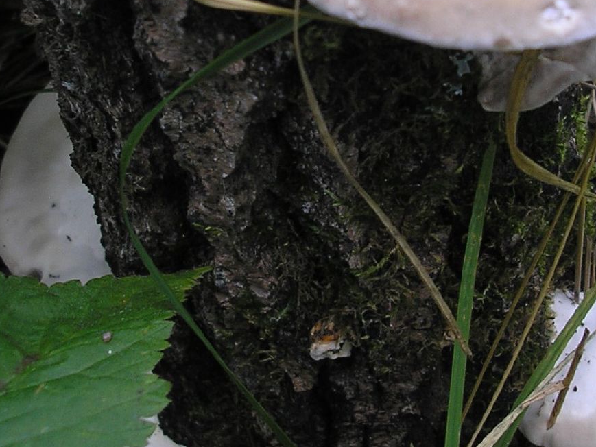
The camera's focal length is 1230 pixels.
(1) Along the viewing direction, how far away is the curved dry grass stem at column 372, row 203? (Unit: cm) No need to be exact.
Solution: Roughly 31 centimeters.
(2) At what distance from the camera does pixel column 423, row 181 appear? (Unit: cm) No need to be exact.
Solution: Close to 33 centimeters.
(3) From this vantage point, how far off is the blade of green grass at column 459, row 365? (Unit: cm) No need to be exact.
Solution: Maybe 33 centimeters.
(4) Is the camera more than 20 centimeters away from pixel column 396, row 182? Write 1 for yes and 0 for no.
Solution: 1
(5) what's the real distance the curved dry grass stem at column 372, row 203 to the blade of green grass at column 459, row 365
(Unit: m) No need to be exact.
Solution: The distance is about 0.06 meters.
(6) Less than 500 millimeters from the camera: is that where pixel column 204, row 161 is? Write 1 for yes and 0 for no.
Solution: 1
